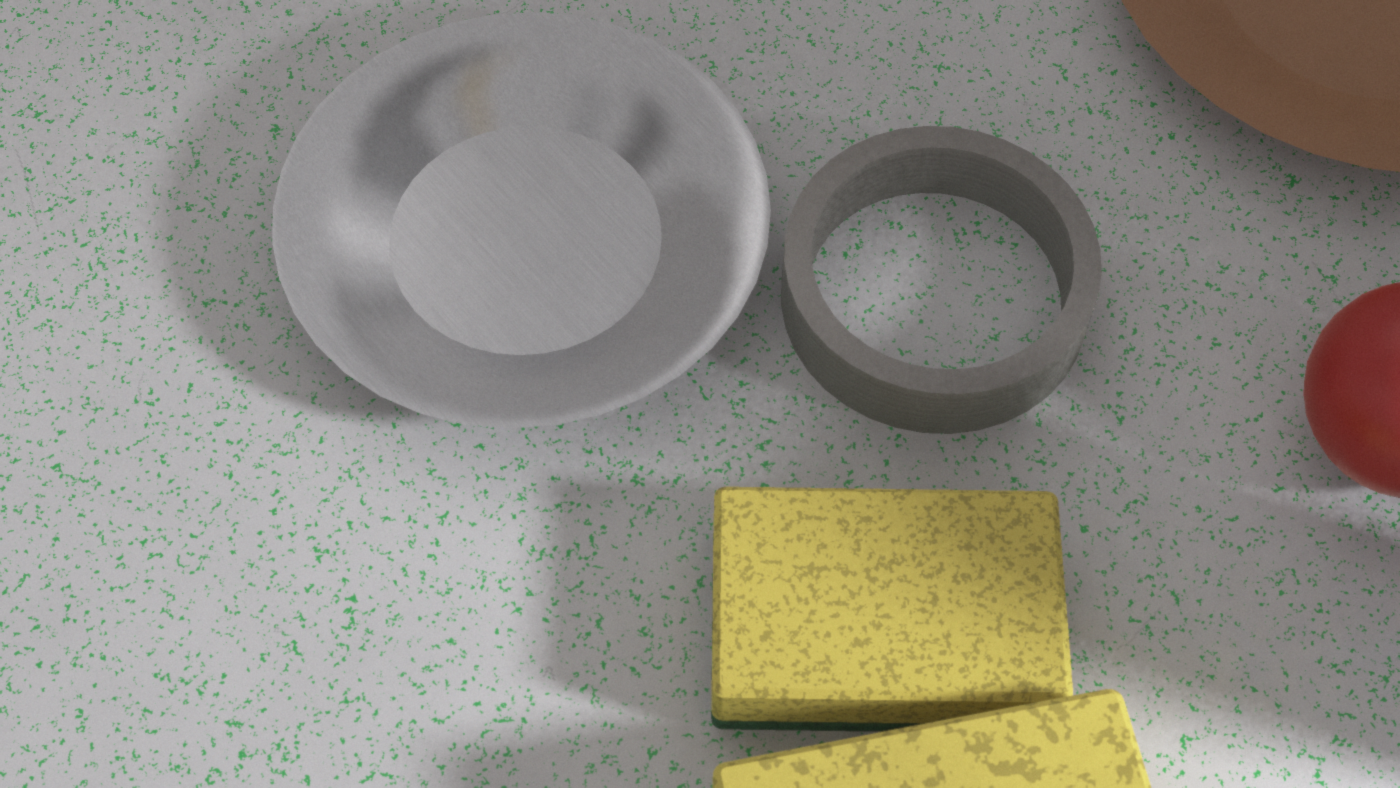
Euclidean distance the plate at (x=521, y=220) to the sponge at (x=884, y=606) (cm)	17
measured depth of the sponge at (x=884, y=606) (cm)	55
the plate at (x=521, y=220) camera distance (cm)	63
distance between the surface at (x=679, y=58) and the surface at (x=1169, y=16) (cm)	16
the surface at (x=679, y=58) depth value (cm)	64
depth at the surface at (x=739, y=436) (cm)	60
measured depth of the surface at (x=931, y=204) (cm)	64
